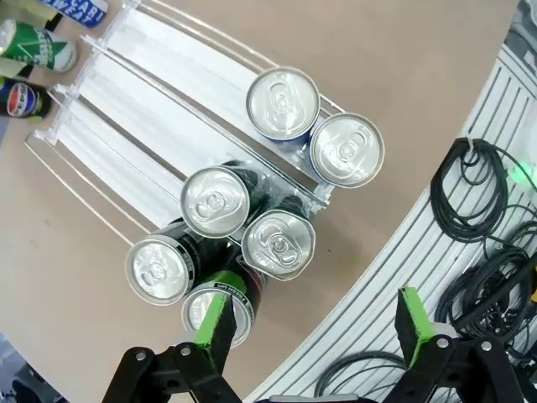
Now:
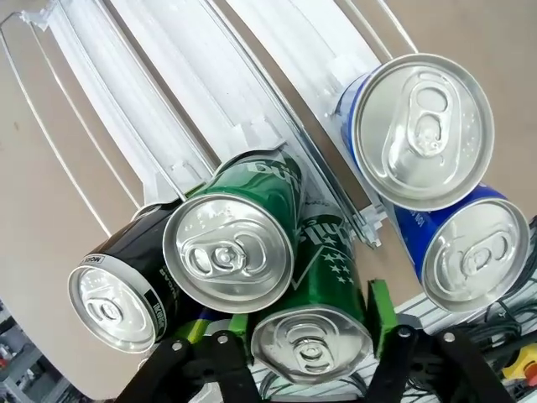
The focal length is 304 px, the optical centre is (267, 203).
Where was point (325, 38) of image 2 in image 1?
[246, 90]
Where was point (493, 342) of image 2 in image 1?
[505, 274]
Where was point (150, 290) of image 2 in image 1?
[179, 245]
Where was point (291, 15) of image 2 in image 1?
[221, 84]
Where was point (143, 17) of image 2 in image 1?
[128, 115]
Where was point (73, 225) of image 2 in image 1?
[113, 285]
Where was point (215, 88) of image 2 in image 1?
[189, 146]
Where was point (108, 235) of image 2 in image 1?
hidden
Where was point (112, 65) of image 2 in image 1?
[116, 154]
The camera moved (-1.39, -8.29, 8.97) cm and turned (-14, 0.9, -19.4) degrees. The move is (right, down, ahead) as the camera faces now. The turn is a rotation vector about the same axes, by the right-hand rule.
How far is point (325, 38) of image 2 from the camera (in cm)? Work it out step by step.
In image 1: (246, 90)
Lens distortion: too large to triangulate
Estimated depth ≈ 19.7 cm
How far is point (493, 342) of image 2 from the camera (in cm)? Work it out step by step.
In image 1: (505, 274)
Lens distortion: too large to triangulate
Estimated depth ≈ 40.0 cm
